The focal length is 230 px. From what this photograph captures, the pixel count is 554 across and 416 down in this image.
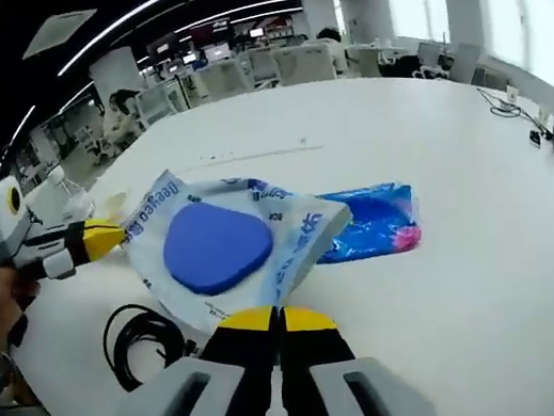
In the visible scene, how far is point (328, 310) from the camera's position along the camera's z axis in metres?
0.195

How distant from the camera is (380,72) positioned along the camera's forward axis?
195.2 centimetres

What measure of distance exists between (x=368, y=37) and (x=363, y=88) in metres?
4.754

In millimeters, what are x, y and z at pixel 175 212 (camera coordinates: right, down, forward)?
(-103, 5, 213)

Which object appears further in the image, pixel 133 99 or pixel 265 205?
pixel 133 99

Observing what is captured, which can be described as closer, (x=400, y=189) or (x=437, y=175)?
(x=400, y=189)

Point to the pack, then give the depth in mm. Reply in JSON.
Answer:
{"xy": [218, 249], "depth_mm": 162}

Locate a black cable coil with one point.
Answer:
[142,334]

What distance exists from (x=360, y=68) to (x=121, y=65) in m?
5.506

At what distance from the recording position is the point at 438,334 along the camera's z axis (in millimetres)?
145

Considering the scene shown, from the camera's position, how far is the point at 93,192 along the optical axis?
542 millimetres

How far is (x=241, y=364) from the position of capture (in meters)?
0.063

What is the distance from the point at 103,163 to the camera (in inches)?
131.82

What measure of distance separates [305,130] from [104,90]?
19.948 ft

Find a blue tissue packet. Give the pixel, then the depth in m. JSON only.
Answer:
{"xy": [378, 220], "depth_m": 0.247}

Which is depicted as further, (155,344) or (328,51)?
(328,51)

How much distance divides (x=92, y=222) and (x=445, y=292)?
374 millimetres

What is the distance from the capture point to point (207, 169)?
17.60 inches

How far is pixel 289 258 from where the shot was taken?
0.132m

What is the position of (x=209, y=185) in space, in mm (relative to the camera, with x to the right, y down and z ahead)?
(-68, -23, 220)
